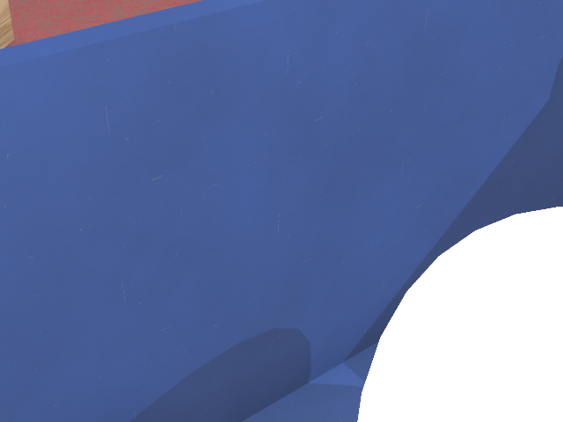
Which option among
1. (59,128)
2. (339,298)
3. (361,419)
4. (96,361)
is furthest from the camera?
(339,298)

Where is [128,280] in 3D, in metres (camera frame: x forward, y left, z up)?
(0.299, 0.057, -0.026)

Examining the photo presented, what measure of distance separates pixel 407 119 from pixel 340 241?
6.4 cm

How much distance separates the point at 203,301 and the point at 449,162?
0.486 feet

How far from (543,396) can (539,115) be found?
0.563ft

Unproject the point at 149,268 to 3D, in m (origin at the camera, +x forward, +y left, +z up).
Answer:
(0.302, 0.050, -0.022)

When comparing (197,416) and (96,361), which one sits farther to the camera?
(197,416)

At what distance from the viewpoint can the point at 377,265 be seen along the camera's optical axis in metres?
0.406

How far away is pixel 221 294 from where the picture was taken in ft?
1.108

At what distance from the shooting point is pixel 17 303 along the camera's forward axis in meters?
0.270

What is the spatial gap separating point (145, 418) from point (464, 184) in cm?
20.0

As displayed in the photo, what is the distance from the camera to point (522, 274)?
1.108 feet

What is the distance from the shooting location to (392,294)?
16.97 inches

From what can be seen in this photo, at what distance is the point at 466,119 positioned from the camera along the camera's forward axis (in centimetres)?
39.0

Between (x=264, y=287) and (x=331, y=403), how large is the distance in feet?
0.302

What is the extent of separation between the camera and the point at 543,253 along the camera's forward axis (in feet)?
1.128

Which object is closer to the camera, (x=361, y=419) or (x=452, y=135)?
(x=361, y=419)

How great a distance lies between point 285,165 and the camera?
0.322 meters

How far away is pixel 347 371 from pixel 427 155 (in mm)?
126

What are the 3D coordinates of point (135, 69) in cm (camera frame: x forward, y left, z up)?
(25.4, 4.6, 4.5)

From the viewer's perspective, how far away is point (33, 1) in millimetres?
2413

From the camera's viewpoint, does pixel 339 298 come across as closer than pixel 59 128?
No

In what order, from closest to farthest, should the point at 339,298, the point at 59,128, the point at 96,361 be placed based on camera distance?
1. the point at 59,128
2. the point at 96,361
3. the point at 339,298
